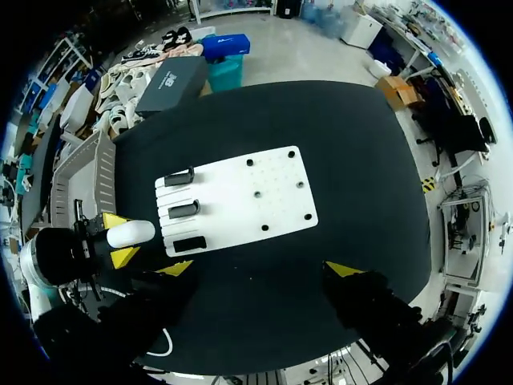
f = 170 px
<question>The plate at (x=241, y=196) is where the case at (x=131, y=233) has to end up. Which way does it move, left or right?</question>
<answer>right</answer>
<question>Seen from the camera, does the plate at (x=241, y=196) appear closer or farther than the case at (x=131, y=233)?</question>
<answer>farther</answer>
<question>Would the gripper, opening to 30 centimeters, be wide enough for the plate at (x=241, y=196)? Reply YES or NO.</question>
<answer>YES</answer>
